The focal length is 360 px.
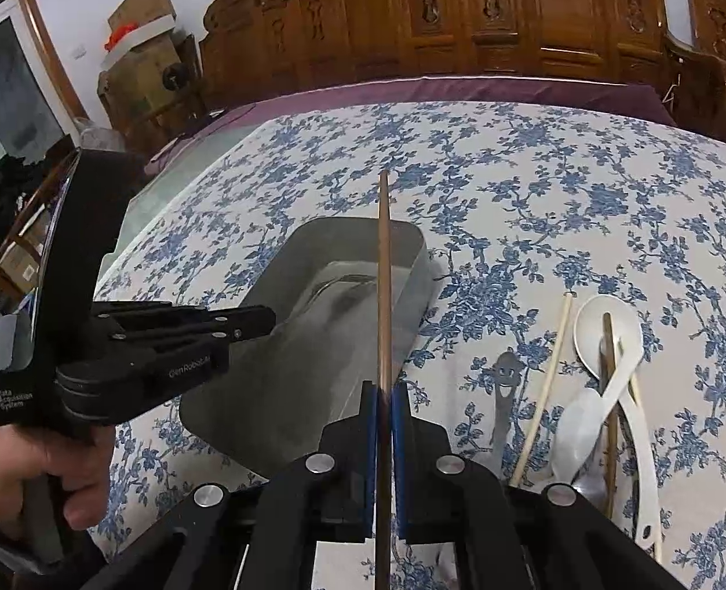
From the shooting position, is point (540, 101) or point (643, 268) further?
point (540, 101)

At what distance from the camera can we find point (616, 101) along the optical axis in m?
0.684

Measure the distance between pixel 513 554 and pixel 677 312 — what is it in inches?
10.88

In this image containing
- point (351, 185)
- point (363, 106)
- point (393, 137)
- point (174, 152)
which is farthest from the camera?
point (174, 152)

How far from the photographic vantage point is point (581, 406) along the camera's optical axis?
0.175 m

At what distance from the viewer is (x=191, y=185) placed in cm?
64.5

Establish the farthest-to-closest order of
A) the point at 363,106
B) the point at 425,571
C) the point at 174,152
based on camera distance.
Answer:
the point at 174,152 → the point at 363,106 → the point at 425,571

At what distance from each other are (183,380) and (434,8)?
133.8cm

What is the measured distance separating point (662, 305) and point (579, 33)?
1.074 m

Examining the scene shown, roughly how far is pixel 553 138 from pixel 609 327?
327 millimetres

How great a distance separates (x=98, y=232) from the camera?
0.106m

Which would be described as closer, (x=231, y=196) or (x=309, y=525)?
(x=309, y=525)

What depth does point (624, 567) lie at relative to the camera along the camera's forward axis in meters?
0.037

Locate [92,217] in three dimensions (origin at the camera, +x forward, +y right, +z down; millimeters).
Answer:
(102, -100, -29)

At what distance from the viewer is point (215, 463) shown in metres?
0.240

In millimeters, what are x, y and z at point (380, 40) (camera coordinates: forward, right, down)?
(1091, 50, -953)

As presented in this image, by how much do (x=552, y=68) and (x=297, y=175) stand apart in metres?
0.953

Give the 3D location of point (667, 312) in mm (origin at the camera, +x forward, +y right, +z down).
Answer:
(207, 242, 12)

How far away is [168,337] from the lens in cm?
14.6

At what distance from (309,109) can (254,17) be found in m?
0.738

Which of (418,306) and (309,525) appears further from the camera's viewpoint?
(418,306)

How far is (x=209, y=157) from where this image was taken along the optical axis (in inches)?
28.90

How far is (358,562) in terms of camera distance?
17.0cm
